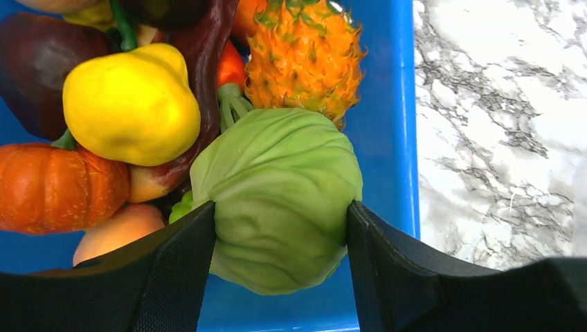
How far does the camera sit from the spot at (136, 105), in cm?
16.4 cm
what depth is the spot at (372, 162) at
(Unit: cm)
26.0 cm
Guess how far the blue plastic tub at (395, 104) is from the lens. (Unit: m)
0.224 m
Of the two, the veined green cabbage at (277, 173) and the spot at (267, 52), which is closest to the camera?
the veined green cabbage at (277, 173)
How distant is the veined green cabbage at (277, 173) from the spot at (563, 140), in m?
0.444 m
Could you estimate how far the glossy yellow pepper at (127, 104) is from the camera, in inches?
6.4 in
